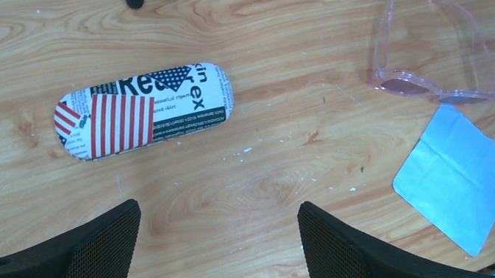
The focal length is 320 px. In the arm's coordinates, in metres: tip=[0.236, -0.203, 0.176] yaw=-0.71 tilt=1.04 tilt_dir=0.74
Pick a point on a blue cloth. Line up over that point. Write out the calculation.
Blue cloth: pixel (456, 179)
Going straight down, the gripper lands at: (185, 212)
Offset right in the picture ≈ 0.320 m
Offset up in the picture ≈ 0.045 m
Picture right, in the arm's axes = (cos(yaw), sin(yaw)) = (cos(-0.71), sin(-0.71)) = (0.758, -0.652)
Picture up, in the arm's axes = (-sin(yaw), cos(yaw)) = (0.652, 0.758)
Move = offset right * picture right + offset up * picture up = 0.320 * (0.758, -0.652) + 0.045 * (0.652, 0.758) = (0.272, -0.175) m
Target = tip + move = (0.236, -0.203) + (0.272, -0.175) = (0.508, -0.378) m
Distance to move = sqrt(0.272^2 + (-0.175)^2) = 0.323 m
Lined up before moving (within 0.02 m)? 0.323 >= 0.02, so no
